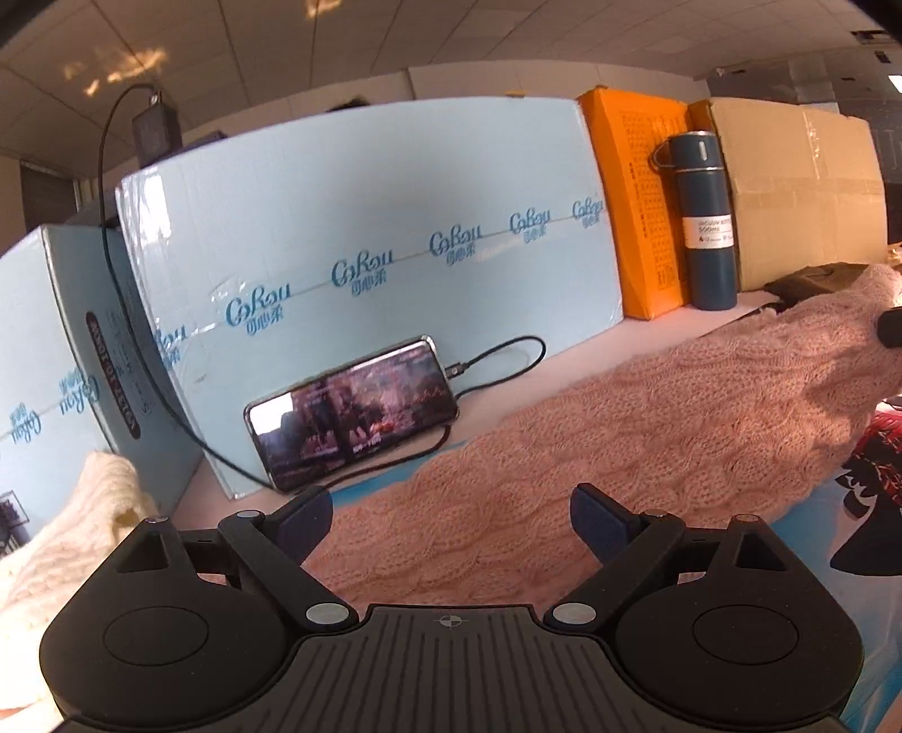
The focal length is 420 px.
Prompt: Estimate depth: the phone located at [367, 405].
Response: About 31.8 centimeters

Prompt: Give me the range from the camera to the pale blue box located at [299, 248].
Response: About 28.7 centimeters

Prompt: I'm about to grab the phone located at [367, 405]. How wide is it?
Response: About 7.1 centimeters

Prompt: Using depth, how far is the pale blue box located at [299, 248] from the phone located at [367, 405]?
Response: About 13.1 centimeters

